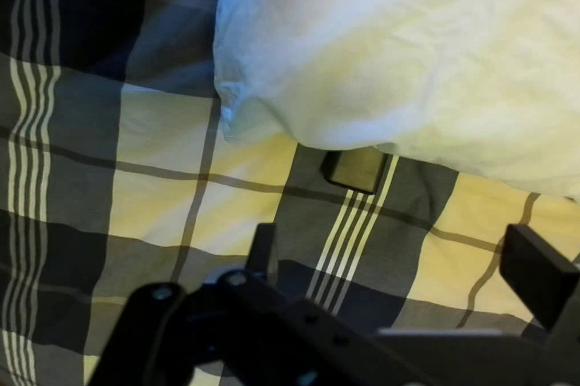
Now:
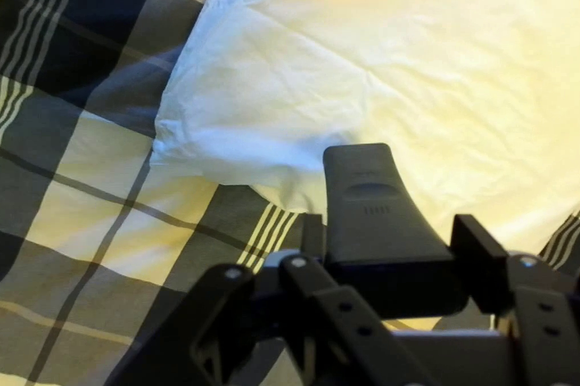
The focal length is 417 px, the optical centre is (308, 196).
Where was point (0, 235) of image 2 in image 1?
[83, 235]
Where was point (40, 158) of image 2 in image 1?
[95, 148]
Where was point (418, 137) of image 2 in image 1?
[574, 32]
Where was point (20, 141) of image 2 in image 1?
[68, 134]
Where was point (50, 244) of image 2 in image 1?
[134, 235]
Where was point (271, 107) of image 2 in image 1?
[359, 35]
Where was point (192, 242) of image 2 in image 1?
[283, 206]
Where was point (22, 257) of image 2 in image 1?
[111, 252]
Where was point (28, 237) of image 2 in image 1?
[111, 232]
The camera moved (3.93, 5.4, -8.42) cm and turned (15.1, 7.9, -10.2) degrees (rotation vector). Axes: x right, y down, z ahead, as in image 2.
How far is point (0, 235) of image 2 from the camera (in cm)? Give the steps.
Same point in image 1: (83, 235)
Lens distortion: small
Without the rotation = (83, 235) rotated by (-15.1, -7.9, 10.2) degrees = (-27, 307)
Disparity in y = 307 − 235 = 72 px
Pixels from centre = 307 − 196 = 111 px
Depth = (focal length × move down − pixels from centre × move ahead) / disparity = (417 × 5.4 − 111 × (-8.42)) / 72 = (2251.8 − (-934.62)) / 72 = 3186.42 / 72 = 44.3 cm
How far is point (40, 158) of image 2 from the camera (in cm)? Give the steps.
Same point in image 1: (95, 148)
Lens distortion: small
Without the rotation = (95, 148) rotated by (-15.1, -7.9, 10.2) degrees = (22, 213)
Disparity in y = 213 − 158 = 55 px
Pixels from centre = 213 − 196 = 17 px
Depth = (focal length × move down − pixels from centre × move ahead) / disparity = (417 × 5.4 − 17 × (-8.42)) / 55 = (2251.8 − (-143.14)) / 55 = 2394.94 / 55 = 43.5 cm
